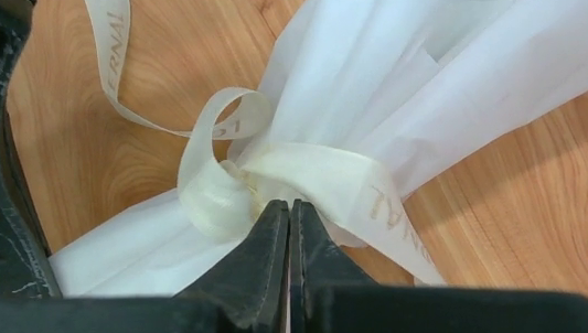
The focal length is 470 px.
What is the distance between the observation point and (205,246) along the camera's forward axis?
0.17 metres

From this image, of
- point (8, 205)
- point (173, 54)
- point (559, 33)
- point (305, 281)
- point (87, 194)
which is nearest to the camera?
point (305, 281)

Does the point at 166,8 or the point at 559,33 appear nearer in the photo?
the point at 559,33

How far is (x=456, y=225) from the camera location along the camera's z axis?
0.21m

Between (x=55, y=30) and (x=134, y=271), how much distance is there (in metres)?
0.14

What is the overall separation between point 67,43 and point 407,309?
0.24 meters

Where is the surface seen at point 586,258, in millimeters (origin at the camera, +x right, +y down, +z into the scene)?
(128, 40, 207)

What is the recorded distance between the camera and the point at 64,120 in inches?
8.73

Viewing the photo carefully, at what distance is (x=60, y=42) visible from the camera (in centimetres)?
23.4

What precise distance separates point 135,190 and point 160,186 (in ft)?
0.04

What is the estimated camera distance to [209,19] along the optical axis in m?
0.24

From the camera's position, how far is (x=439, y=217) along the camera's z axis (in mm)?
212

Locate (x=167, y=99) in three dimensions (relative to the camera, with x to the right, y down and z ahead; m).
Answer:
(-0.061, -0.032, 0.226)

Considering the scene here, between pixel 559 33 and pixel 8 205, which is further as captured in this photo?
pixel 559 33

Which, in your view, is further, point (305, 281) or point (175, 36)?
point (175, 36)

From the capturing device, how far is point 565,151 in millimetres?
222

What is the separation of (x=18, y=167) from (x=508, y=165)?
0.658ft

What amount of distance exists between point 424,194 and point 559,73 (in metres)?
0.07

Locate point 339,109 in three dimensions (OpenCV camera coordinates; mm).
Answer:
(16, -20, 168)

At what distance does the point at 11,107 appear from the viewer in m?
0.22

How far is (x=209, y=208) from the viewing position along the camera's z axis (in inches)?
6.65

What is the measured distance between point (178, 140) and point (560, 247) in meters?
0.18

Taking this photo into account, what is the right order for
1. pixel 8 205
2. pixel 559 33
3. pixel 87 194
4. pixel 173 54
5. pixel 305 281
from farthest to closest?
pixel 173 54
pixel 87 194
pixel 559 33
pixel 8 205
pixel 305 281
